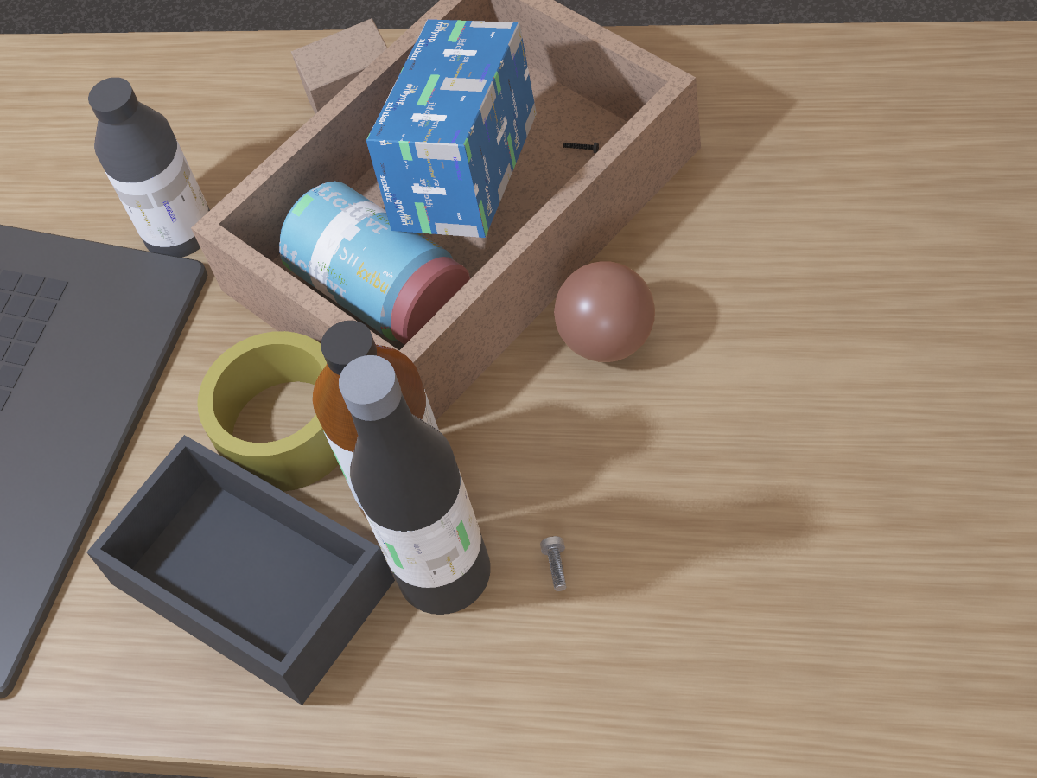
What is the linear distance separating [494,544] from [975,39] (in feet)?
1.723

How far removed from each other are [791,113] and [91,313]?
524 mm

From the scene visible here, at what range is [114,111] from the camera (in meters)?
1.131

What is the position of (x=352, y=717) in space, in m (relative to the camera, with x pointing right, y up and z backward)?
(-0.101, -0.200, -1.042)

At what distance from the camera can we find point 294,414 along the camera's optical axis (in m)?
1.163

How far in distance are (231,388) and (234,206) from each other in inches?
4.98

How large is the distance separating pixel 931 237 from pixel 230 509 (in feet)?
1.667

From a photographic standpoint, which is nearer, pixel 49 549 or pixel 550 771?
pixel 550 771

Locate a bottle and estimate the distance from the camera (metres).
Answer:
(412, 494), 0.946 metres

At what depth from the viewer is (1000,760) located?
3.193 feet

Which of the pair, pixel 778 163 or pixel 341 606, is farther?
pixel 778 163

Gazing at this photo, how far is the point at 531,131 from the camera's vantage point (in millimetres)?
1262

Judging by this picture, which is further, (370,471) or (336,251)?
(336,251)

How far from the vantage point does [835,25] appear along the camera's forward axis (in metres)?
1.279

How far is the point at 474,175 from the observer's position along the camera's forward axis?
1092mm

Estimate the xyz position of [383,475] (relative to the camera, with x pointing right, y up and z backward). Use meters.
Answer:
(-0.074, -0.048, -0.937)

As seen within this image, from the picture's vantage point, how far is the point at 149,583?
1.055 metres

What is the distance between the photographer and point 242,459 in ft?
3.611
